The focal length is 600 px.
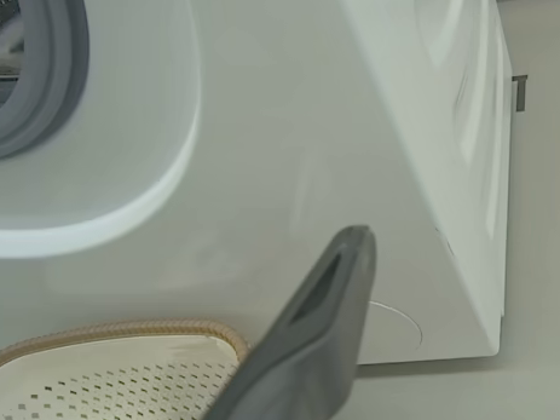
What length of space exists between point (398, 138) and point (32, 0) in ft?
0.636

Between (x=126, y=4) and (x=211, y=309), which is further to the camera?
(x=211, y=309)

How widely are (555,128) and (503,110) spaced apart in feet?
0.248

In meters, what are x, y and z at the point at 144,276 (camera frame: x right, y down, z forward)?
(-0.094, 0.048, 0.484)

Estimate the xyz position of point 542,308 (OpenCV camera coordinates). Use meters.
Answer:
(0.233, 0.092, 0.510)

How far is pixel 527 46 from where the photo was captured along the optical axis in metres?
0.799

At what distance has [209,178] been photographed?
0.384 m

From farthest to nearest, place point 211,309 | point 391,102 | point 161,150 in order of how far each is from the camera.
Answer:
point 211,309
point 161,150
point 391,102

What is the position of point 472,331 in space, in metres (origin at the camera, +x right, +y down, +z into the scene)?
(0.146, 0.096, 0.453)

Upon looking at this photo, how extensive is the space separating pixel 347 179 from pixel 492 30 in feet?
1.241

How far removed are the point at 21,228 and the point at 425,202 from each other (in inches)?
11.77

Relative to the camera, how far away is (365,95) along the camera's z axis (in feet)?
1.009

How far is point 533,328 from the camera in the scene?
50.0 cm

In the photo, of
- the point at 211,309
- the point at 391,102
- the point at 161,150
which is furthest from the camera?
the point at 211,309

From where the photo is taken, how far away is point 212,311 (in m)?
0.502

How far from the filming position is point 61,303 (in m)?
0.537

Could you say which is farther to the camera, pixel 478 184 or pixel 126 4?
pixel 478 184

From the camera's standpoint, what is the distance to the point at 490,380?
0.489 metres

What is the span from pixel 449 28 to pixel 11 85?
30.1 cm

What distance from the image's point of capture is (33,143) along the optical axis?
1.395 feet

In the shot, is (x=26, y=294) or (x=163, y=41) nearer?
(x=163, y=41)

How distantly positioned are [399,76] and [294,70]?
60 millimetres

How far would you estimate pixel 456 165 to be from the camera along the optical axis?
412mm
